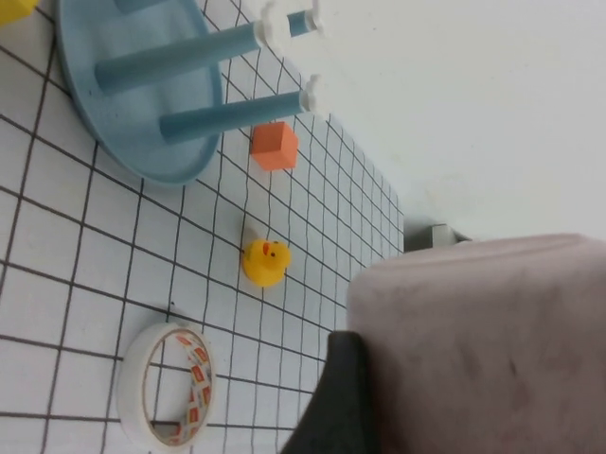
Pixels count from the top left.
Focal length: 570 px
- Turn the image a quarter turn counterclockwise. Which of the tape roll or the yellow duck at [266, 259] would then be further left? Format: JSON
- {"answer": "the yellow duck"}
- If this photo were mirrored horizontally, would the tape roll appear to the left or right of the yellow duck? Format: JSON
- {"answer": "right"}
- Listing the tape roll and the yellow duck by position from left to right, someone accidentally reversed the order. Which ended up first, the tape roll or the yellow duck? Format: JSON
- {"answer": "the yellow duck"}
